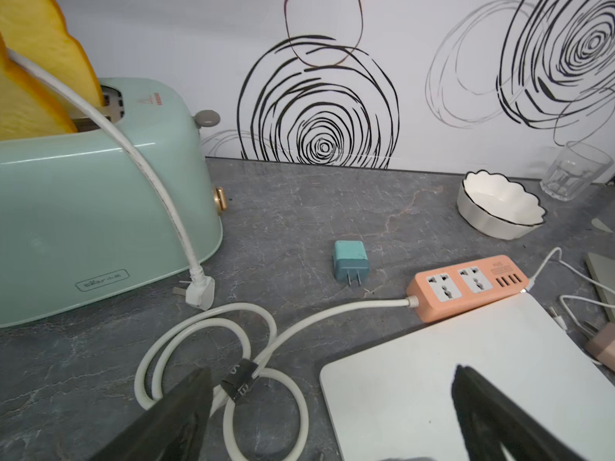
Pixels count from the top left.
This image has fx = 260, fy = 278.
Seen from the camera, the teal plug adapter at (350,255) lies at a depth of 0.330m.
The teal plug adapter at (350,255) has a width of 0.044m.
